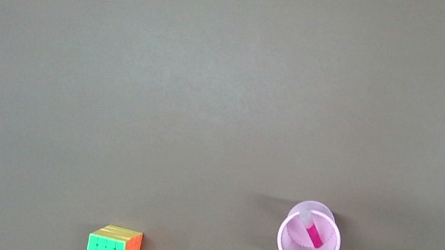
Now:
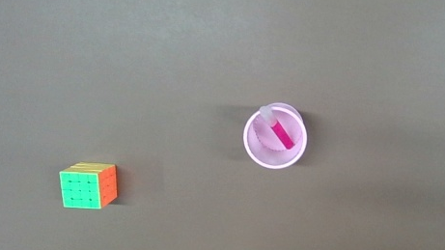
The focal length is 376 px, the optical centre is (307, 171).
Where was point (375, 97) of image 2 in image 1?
[409, 211]
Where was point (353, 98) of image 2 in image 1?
[388, 209]
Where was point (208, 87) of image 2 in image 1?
[250, 175]
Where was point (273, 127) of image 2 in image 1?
[308, 229]
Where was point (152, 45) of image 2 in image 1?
[205, 128]
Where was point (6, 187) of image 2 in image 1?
[32, 237]
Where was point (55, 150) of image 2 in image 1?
[89, 209]
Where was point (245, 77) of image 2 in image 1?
[287, 172]
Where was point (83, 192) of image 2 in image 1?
out of view
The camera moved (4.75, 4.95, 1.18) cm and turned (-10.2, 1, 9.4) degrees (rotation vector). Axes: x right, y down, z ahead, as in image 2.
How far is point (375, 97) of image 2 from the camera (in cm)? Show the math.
Same point in image 1: (409, 211)
Lens distortion: small
Without the rotation = (409, 211) rotated by (10.2, -1, -9.4) degrees = (402, 128)
Parallax in y = 128 - 97 = 31 px
Pixels from centre = 128 - 171 = -43 px
Depth = (focal length · move down - pixels from centre · move ahead) / parallax = (376 · 4.95 - (-43) · 1.18) / 31 = (1861.2 - (-50.74)) / 31 = 1911.94 / 31 = 61.7 cm
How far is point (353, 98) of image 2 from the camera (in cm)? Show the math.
Same point in image 1: (388, 209)
Lens distortion: small
Without the rotation = (388, 209) rotated by (10.2, -1, -9.4) degrees = (381, 129)
Parallax in y = 129 - 98 = 31 px
Pixels from centre = 129 - 171 = -42 px
Depth = (focal length · move down - pixels from centre · move ahead) / parallax = (376 · 4.95 - (-42) · 1.18) / 31 = (1861.2 - (-49.56)) / 31 = 1910.76 / 31 = 61.6 cm
